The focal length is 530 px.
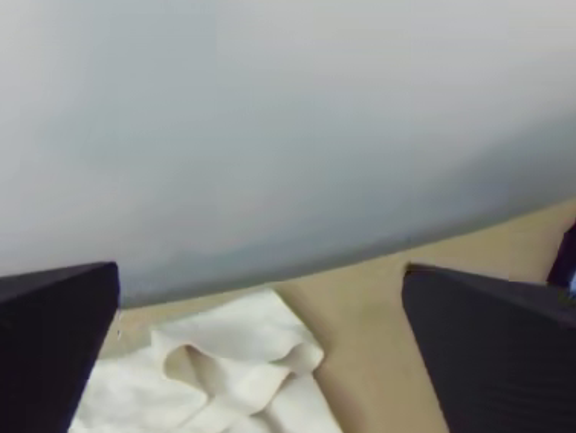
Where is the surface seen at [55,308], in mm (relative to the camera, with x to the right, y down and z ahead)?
(-39, 17, 83)

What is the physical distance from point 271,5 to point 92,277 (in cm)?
19.7

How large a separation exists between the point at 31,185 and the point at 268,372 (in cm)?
17.8

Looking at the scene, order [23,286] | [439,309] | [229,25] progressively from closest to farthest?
[23,286] → [439,309] → [229,25]

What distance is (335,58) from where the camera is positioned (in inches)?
11.28

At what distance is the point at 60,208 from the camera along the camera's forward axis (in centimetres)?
30.8

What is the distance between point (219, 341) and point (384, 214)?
166mm

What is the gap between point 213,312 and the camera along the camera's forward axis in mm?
321

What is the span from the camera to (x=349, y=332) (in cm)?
31.0

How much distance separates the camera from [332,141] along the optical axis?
1.087 ft

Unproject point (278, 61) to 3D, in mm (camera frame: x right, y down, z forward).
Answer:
(-5, -84, 277)

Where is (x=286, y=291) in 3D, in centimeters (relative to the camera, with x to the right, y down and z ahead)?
(-0.1, 4.7, 33.0)

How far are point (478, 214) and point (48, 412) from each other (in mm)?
421

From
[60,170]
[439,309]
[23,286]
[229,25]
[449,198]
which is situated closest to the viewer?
[23,286]

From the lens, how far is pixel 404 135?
0.347 meters

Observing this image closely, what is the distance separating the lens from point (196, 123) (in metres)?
0.292

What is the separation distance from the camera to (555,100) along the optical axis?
37.1 centimetres

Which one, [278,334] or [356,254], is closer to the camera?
[278,334]

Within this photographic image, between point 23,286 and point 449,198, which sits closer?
point 23,286

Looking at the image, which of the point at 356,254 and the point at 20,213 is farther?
the point at 356,254

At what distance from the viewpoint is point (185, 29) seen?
0.812ft

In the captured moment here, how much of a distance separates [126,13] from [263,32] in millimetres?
73

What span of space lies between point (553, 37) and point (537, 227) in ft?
0.444
